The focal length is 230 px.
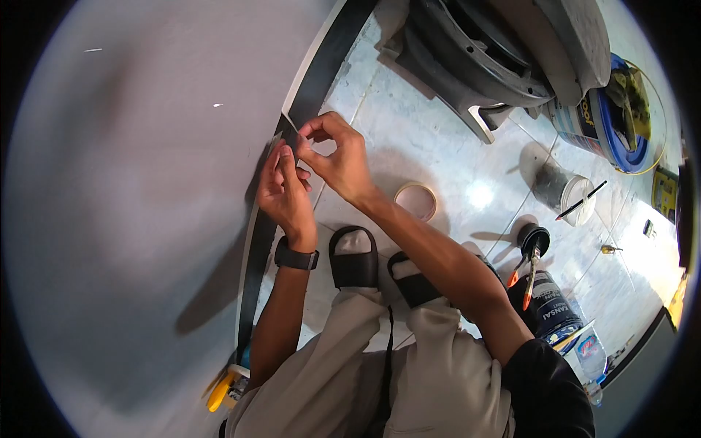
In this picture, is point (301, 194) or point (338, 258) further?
point (338, 258)

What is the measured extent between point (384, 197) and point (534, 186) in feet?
1.13

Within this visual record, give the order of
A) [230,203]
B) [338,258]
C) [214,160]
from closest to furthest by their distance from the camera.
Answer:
[214,160] → [230,203] → [338,258]

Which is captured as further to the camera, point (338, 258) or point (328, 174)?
point (338, 258)

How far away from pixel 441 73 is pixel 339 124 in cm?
16.3

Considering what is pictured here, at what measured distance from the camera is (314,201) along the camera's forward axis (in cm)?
47.9

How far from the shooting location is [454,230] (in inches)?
17.16

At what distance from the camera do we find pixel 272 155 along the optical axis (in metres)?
0.30

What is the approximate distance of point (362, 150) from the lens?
0.964 ft

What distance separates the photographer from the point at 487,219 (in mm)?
410

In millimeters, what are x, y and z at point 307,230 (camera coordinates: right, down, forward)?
(-57, 18, 306)

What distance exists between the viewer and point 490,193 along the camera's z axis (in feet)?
1.28

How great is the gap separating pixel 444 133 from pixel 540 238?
0.31m

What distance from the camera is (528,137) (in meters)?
0.32

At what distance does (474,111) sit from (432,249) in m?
0.22

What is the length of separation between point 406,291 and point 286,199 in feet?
1.12

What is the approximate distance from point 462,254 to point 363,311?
0.20 m

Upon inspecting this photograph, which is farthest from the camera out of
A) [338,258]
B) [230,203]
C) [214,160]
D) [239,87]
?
[338,258]

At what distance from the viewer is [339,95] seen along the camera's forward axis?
1.267 ft

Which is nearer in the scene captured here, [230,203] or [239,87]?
[239,87]

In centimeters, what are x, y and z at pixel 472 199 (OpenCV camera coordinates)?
(24.7, -3.5, 40.4)

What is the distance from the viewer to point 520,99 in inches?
8.23

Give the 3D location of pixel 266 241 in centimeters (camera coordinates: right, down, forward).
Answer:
(-20.0, 5.9, 52.2)
